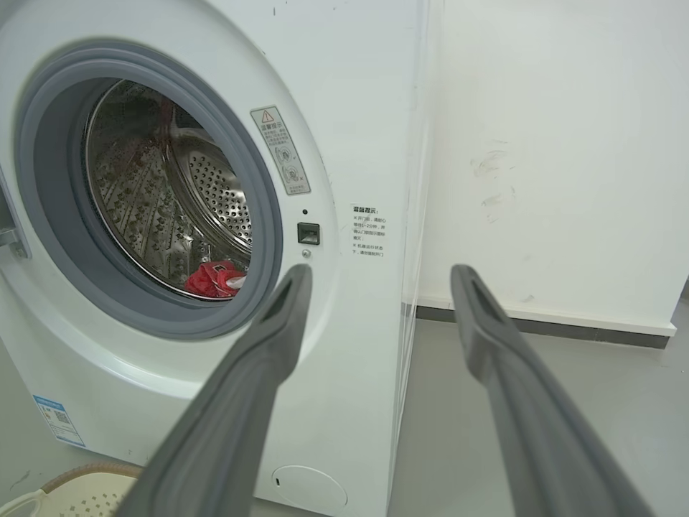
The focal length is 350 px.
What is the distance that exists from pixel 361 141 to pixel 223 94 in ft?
0.445

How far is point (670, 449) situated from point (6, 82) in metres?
1.163

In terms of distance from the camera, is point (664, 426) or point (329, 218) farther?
point (664, 426)

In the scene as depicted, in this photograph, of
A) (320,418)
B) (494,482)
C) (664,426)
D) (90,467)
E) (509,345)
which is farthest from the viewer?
(664,426)

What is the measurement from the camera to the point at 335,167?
0.300 m

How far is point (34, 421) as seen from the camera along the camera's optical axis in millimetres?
732

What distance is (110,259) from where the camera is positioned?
0.530 meters

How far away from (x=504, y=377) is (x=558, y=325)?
1007mm

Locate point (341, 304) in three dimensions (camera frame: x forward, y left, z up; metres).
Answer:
(0.358, 0.003, -0.046)

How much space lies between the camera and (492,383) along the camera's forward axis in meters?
0.079

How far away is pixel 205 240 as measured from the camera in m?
0.792

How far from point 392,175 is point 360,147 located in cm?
3.5

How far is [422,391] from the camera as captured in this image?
2.567 ft

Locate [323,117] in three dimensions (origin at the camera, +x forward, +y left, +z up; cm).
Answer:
(28.5, 1.7, 11.4)

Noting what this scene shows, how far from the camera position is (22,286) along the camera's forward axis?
19.81 inches

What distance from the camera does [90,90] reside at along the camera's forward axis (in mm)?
420

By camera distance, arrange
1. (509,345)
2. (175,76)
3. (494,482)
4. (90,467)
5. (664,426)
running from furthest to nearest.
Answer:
(664,426), (494,482), (90,467), (175,76), (509,345)

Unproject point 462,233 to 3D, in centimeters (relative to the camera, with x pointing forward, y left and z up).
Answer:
(89.1, -30.3, 6.7)

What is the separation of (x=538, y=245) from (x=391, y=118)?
732 millimetres

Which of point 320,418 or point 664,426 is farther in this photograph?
point 664,426

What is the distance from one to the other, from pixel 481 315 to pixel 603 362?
3.286 feet

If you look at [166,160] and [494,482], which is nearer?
[494,482]

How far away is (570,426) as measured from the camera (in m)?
0.060
